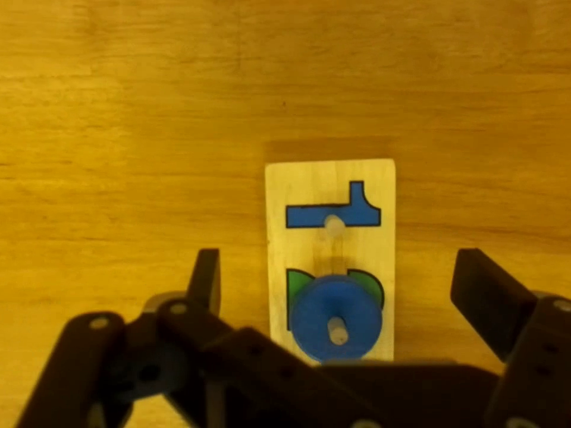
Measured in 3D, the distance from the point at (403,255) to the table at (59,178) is 6 inches.
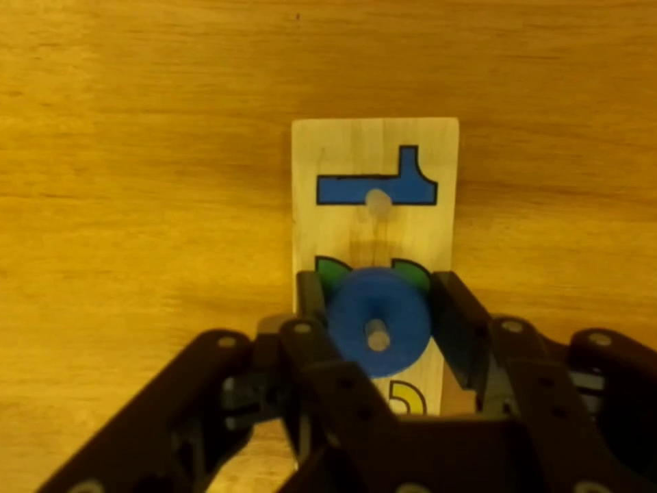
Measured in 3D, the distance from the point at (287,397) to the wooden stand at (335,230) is 3 inches.
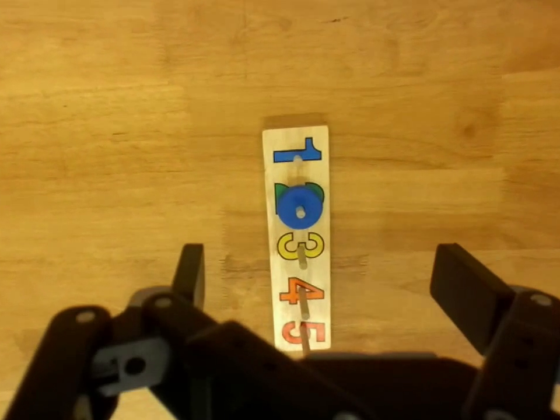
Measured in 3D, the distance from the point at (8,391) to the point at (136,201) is 11 inches.
